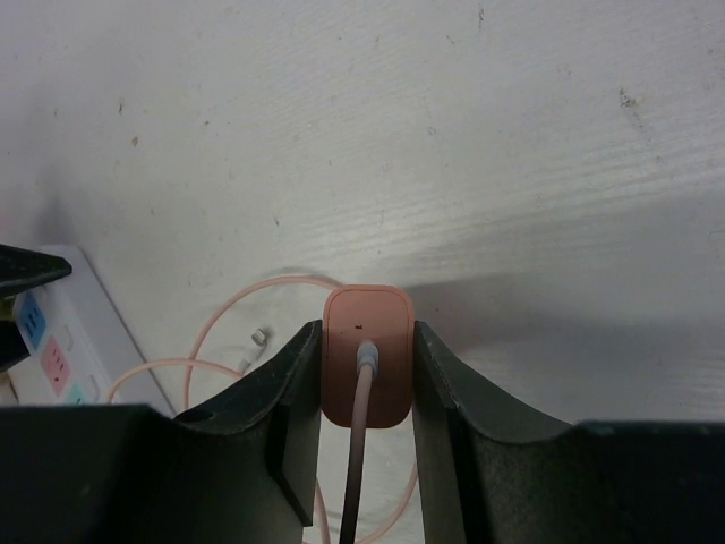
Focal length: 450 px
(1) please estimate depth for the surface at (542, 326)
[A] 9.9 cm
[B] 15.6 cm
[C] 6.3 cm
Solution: B
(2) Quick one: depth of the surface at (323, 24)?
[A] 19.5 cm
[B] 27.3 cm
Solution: A
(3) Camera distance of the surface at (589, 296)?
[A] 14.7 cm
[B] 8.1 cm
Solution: A
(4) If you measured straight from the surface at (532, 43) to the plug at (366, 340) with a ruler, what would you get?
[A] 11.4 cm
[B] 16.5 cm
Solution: A
